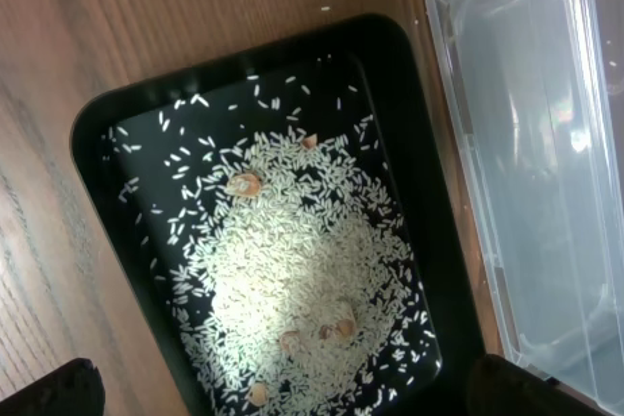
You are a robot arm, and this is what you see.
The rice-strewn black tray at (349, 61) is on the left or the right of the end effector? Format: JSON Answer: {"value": "right"}
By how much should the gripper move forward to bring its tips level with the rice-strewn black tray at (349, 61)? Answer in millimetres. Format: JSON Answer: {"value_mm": 224}
